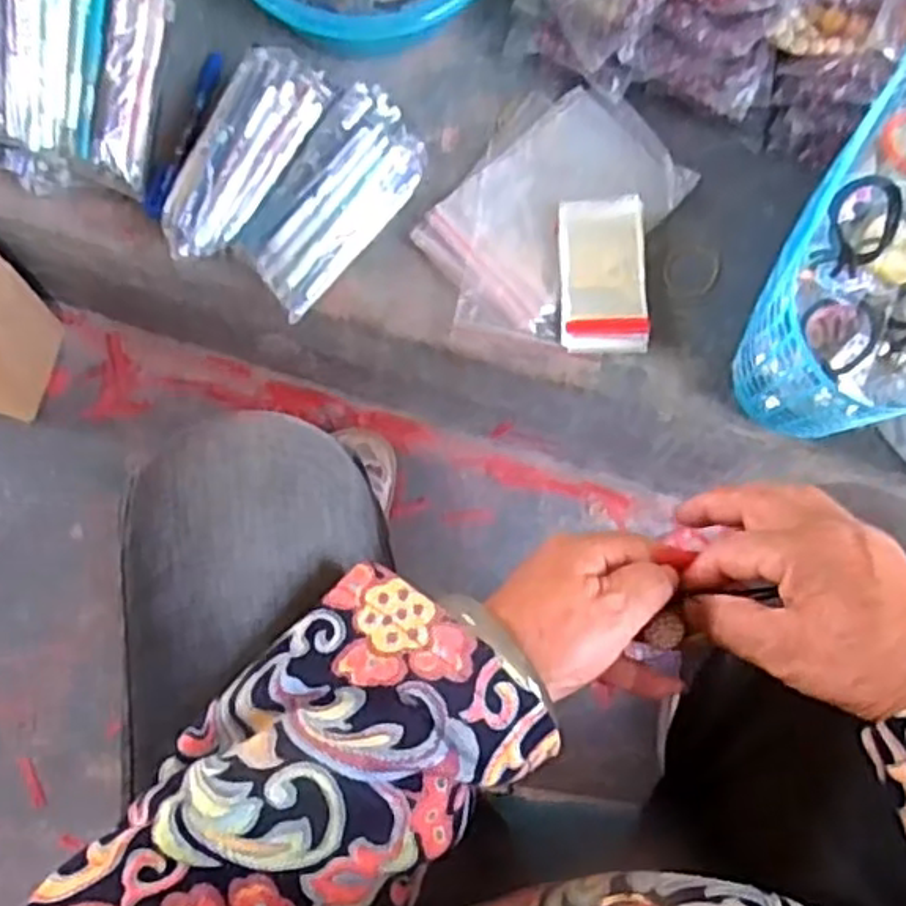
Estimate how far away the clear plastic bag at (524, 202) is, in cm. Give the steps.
Opposite edges: (460, 291), (638, 115)
True size ≈ 19.7 cm
Apparent size = √((638 - 460)² + (291 - 115)²) = 250 px
Focal length ≈ 890 px
Depth = focal length × true size / apparent size = 890 × 19.7 / 250 = 70.1 cm
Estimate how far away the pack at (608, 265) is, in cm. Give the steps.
Opposite edges: (600, 200), (605, 352)
True size ≈ 11.9 cm
Apparent size = √((605 - 600)² + (352 - 200)²) = 152 px
Depth = focal length × true size / apparent size = 890 × 11.9 / 152 = 69.7 cm
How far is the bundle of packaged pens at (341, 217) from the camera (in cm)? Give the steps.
Opposite edges: (401, 110), (269, 290)
True size ≈ 17.1 cm
Apparent size = √((401 - 269)² + (290 - 110)²) = 223 px
Depth = focal length × true size / apparent size = 890 × 17.1 / 223 = 68.2 cm
